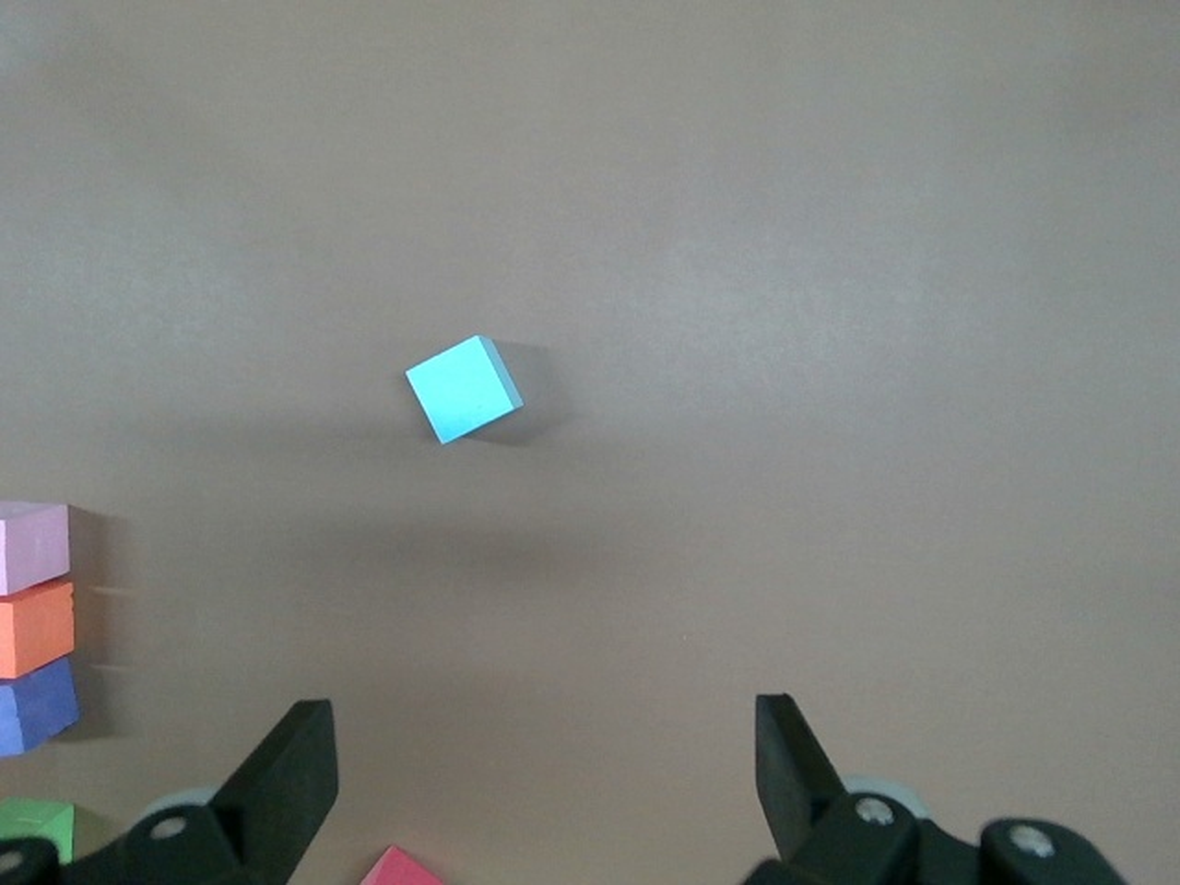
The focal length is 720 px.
How wide does the hand have to open to take the blue block at pixel (465, 388)? -> ~2.6 in
Give the depth of the purple block at pixel (34, 530) relative to the camera. -> ~22.3 in
